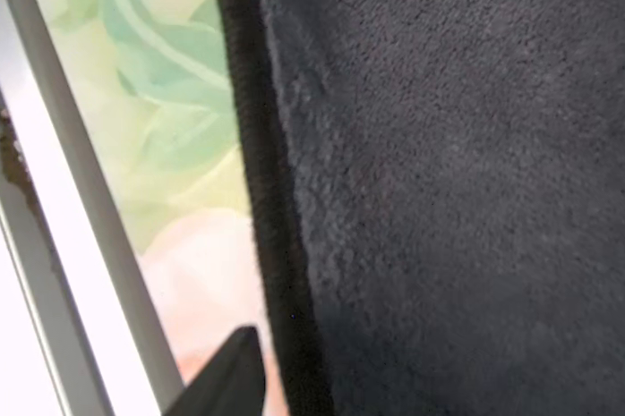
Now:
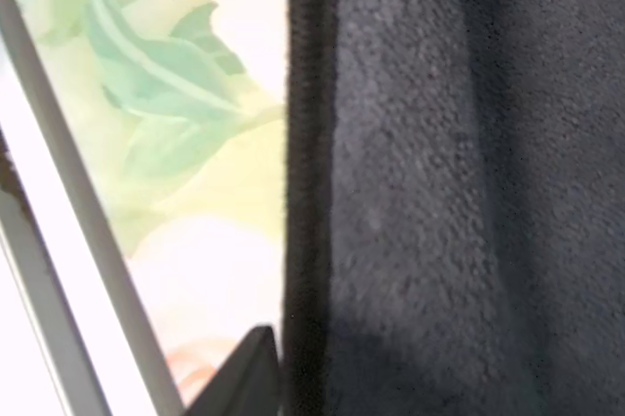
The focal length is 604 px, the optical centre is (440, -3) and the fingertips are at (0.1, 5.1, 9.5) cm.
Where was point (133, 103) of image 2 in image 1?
[149, 90]
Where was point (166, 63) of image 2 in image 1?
[184, 49]
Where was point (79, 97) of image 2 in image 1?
[92, 82]
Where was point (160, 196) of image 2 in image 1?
[176, 189]
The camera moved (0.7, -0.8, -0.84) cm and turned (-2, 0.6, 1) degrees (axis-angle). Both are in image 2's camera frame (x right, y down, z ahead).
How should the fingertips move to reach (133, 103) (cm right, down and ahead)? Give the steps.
Match in image 1: (149, 90)
Lens distortion: small
Without the rotation = (149, 90) rotated by (2, -0.6, -1) degrees = (144, 74)
Parallax in y = 74 − 103 = -29 px
Pixels from centre = 74 − (-3) = 77 px
Depth = (focal length × move down − pixels from centre × move ahead) ÷ parallax = (604 × (-0.8) − 77 × (-0.84)) ÷ (-29) = (-483.2 − (-64.68)) ÷ (-29) = -418.52 ÷ (-29) = 14.4 cm
Right of the camera = (x − centre x) × depth ÷ focal length = (133 − 440) × 14.4 ÷ 604 = -7.3 cm
Down from the camera = (y − centre y) × depth ÷ focal length = (103 − (-3)) × 14.4 ÷ 604 = 2.5 cm
From the fingertips = (right, down, depth) − fingertips = (-7.3, 2.5, 14.4) − (0.1, 5.1, 9.5) = (-7.4, -2.6, 4.9) cm
If I closed now, would that point be between the fingertips? no
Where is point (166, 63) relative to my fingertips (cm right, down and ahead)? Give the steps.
Match in image 1: (184, 49)
Lens distortion: small
Without the rotation = (184, 49) rotated by (2, -0.6, -1) degrees = (178, 33)
Parallax in y = 33 − 63 = -30 px
Pixels from centre = 33 − (-3) = 36 px
Depth = (focal length × move down − pixels from centre × move ahead) ÷ parallax = (604 × (-0.8) − 36 × (-0.84)) ÷ (-30) = (-483.2 − (-30.24)) ÷ (-30) = -452.96 ÷ (-30) = 15.1 cm
Right of the camera ≈ -6.9 cm
Down from the camera ≈ 1.5 cm
From the fingertips = (right, down, depth) − fingertips = (-6.9, 1.5, 15.1) − (0.1, 5.1, 9.5) = (-7.0, -3.6, 5.6) cm
If I closed now, would that point be between the fingertips? no
